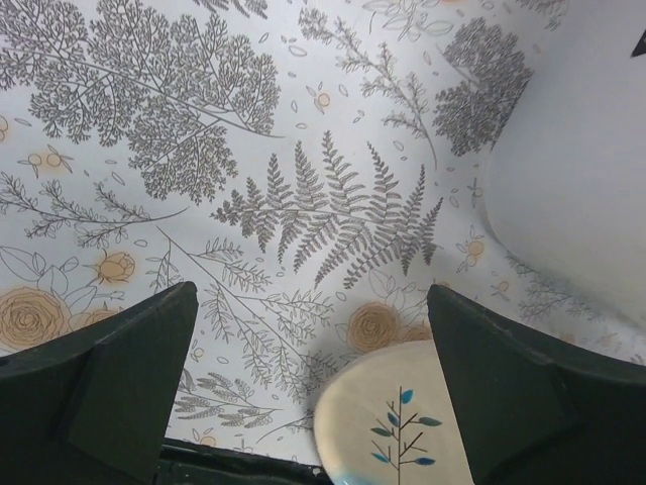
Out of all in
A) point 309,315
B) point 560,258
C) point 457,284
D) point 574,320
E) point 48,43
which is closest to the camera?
point 48,43

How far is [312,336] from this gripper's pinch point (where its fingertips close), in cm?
13.2

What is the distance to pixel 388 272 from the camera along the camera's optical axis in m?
0.280

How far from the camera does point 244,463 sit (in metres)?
0.282

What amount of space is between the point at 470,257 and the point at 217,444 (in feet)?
0.740

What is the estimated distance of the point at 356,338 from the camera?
283 millimetres

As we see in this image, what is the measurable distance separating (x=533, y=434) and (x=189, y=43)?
23.6 centimetres

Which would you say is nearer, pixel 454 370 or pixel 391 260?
pixel 454 370

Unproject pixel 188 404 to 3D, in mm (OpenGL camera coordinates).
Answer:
(-84, -104, -260)

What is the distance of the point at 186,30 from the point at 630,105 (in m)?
0.230

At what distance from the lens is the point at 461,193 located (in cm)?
28.4

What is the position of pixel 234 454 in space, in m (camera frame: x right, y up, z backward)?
(-0.057, -0.147, -0.278)

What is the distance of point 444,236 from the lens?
0.287 m

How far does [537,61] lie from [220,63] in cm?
22.0

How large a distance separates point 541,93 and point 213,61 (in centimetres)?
19.9

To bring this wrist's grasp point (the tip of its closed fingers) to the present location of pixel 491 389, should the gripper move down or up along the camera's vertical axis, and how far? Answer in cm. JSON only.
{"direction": "down", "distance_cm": 1.8}

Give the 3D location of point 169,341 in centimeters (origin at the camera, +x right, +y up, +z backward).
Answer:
(-4.5, -2.9, -12.3)

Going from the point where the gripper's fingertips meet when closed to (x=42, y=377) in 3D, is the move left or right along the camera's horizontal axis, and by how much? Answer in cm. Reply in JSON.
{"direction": "left", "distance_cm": 4.5}

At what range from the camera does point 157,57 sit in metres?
0.217

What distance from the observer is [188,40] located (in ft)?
0.719

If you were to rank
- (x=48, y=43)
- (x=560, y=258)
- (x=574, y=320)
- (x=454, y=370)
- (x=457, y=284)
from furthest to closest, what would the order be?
(x=574, y=320), (x=457, y=284), (x=560, y=258), (x=48, y=43), (x=454, y=370)

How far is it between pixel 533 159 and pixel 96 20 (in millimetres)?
255

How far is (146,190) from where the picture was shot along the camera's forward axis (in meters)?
0.228

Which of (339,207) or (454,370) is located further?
(339,207)

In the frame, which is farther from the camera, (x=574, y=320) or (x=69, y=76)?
(x=574, y=320)

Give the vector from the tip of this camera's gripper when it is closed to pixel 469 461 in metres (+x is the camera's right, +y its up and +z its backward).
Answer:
(0.046, -0.043, 0.037)

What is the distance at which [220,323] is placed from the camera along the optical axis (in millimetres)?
255
